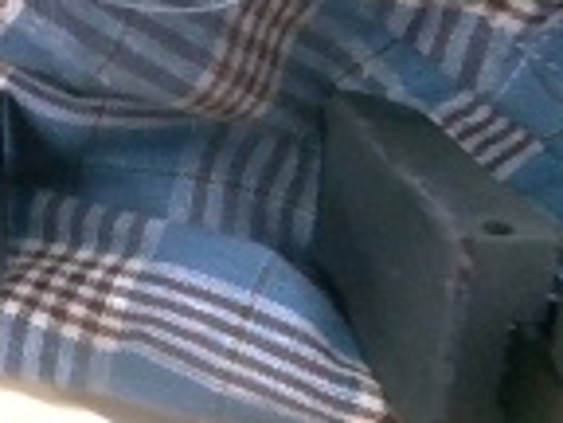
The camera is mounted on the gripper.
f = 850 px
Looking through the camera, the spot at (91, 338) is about 9 cm away.
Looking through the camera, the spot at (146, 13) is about 8 cm away.
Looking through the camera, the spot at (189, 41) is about 9 cm away.
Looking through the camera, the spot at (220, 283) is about 9 cm away.
